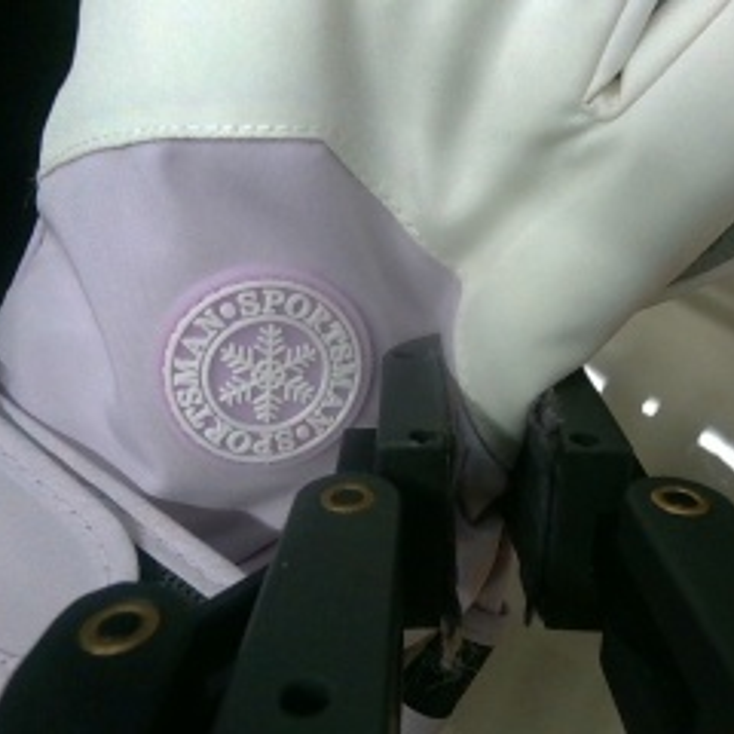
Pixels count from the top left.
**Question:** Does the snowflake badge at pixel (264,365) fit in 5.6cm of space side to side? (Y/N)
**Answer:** Y

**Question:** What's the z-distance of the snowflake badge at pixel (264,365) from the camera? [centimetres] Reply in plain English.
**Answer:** Somewhere near 8.5cm.

